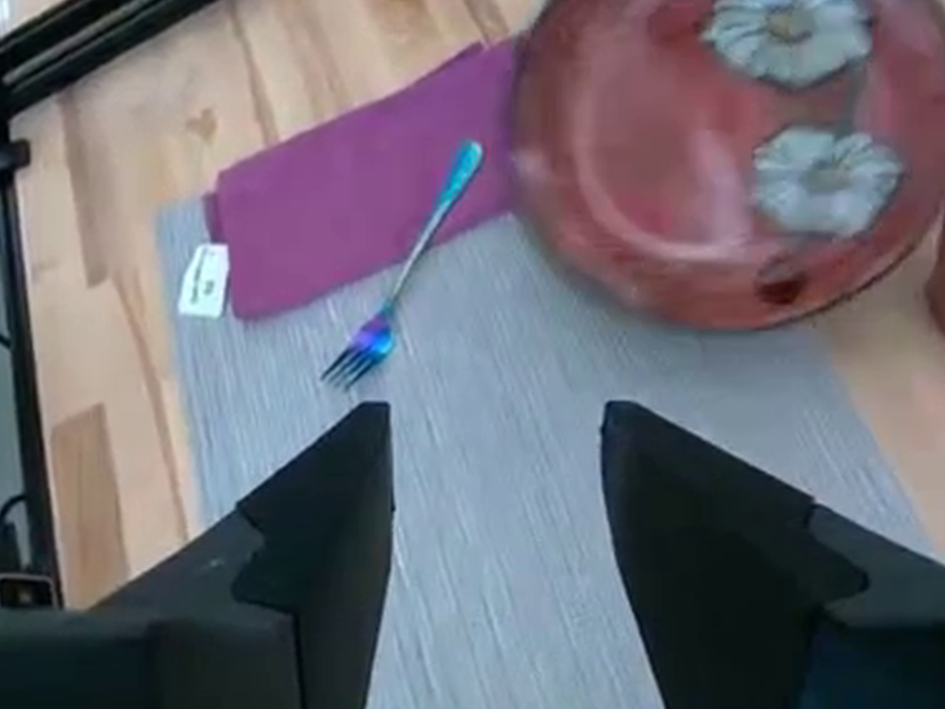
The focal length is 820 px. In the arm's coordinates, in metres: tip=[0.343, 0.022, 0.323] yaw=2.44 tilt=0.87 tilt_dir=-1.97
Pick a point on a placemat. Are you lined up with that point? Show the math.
Placemat: pixel (512, 667)
Spot straight below the gripper: (676, 632)
Offset right in the image ≈ -0.081 m
Offset up in the image ≈ -0.014 m
Image right, in the arm's axes = (cos(yaw), sin(yaw)) = (cos(2.44), sin(2.44)) = (-0.764, 0.645)
Image up, in the arm's axes = (-sin(yaw), cos(yaw)) = (-0.645, -0.764)
Move = offset right · image right + offset up · image up = -0.081 · (-0.764, 0.645) + (-0.014) · (-0.645, -0.764) = (0.071, -0.042) m
Target = tip + move = (0.343, 0.022) + (0.071, -0.042) = (0.414, -0.020) m
Length of the move = √(0.071² + (-0.042)²) = 0.082 m
Lined up (within 0.02 m)? 0.082 ≥ 0.02, so no
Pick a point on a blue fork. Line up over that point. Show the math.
Blue fork: pixel (372, 341)
Spot straight below the gripper: (676, 632)
Offset right in the image ≈ -0.155 m
Offset up in the image ≈ 0.166 m
Image right, in the arm's axes = (cos(yaw), sin(yaw)) = (cos(2.44), sin(2.44)) = (-0.764, 0.645)
Image up, in the arm's axes = (-sin(yaw), cos(yaw)) = (-0.645, -0.764)
Move = offset right · image right + offset up · image up = -0.155 · (-0.764, 0.645) + 0.166 · (-0.645, -0.764) = (0.011, -0.227) m
Target = tip + move = (0.343, 0.022) + (0.011, -0.227) = (0.354, -0.205) m
Length of the move = √(0.011² + (-0.227)²) = 0.227 m
Lined up to begin with (within 0.02 m)? 0.227 ≥ 0.02, so no
